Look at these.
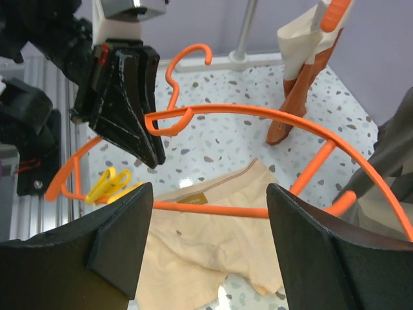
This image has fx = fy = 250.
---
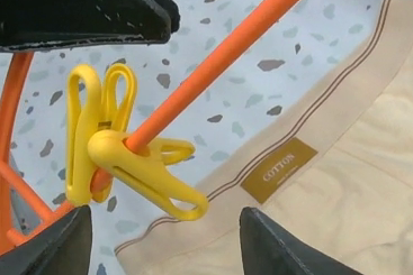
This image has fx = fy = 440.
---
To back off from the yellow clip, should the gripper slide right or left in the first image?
right
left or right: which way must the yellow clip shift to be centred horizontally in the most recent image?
right
